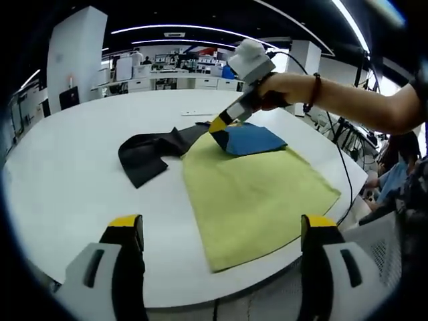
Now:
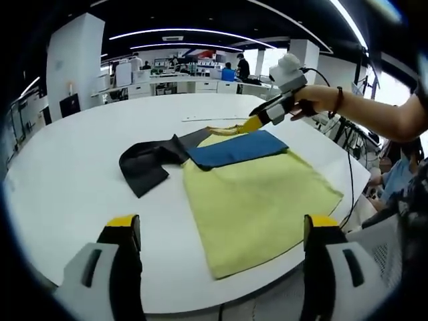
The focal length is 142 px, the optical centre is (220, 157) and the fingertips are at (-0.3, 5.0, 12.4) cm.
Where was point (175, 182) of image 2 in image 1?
[174, 173]
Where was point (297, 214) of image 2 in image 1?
[294, 209]
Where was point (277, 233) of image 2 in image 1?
[275, 227]
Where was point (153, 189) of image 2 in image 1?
[152, 180]
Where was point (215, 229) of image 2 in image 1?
[214, 222]
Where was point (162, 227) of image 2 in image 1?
[161, 218]
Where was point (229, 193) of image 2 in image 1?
[228, 187]
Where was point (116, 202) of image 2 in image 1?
[114, 193]
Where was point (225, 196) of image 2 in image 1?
[223, 189]
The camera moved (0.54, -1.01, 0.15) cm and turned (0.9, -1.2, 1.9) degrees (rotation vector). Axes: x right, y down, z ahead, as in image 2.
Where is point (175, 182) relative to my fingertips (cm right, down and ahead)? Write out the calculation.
Same point in image 1: (174, 173)
Lens distortion: small
Without the rotation = (174, 173) rotated by (-0.9, 1.2, -1.9) degrees = (178, 177)
Shift in y = 177 - 182 = -5 px, too small to triangulate
Estimated depth: about 28.9 cm
Right of the camera: about -9.6 cm
Down from the camera: about 5.3 cm
From the fingertips = (right, down, depth) - fingertips = (-9.6, 5.3, 28.9) - (-0.3, 5.0, 12.4) = (-9.3, 0.3, 16.5) cm
If I closed now, would that point be between the fingertips? no
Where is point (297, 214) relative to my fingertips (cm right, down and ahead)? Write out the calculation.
Same point in image 1: (294, 209)
Lens distortion: too large to triangulate
Estimated depth: about 24.1 cm
Right of the camera: about 15.7 cm
Down from the camera: about 11.6 cm
From the fingertips = (right, down, depth) - fingertips = (15.7, 11.6, 24.1) - (-0.3, 5.0, 12.4) = (16.0, 6.6, 11.7) cm
If I closed now, would that point be between the fingertips? no
